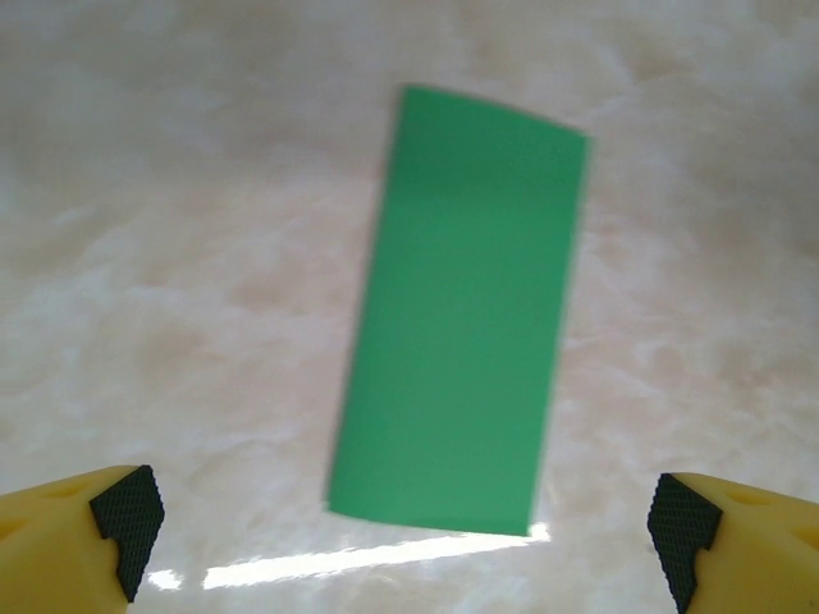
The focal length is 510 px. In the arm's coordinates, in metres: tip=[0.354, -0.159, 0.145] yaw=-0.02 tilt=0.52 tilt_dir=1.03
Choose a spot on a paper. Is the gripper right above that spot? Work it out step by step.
Paper: pixel (462, 308)
Where the gripper would land: (321, 386)
Error right in the picture ≈ 0.065 m
Error up in the picture ≈ 0.034 m
Picture right, in the arm's axes = (cos(yaw), sin(yaw)) = (cos(-0.02), sin(-0.02)) = (1.000, -0.020)
Picture up, in the arm's axes = (-sin(yaw), cos(yaw)) = (0.020, 1.000)
Move = error right × picture right + error up × picture up = 0.065 × (1.000, -0.020) + 0.034 × (0.020, 1.000) = (0.066, 0.033) m
Target = tip + move = (0.354, -0.159) + (0.066, 0.033) = (0.420, -0.126) m
Length of the move = √(0.066² + 0.033²) = 0.074 m
Lined up (within 0.02 m)? 0.074 ≥ 0.02, so no
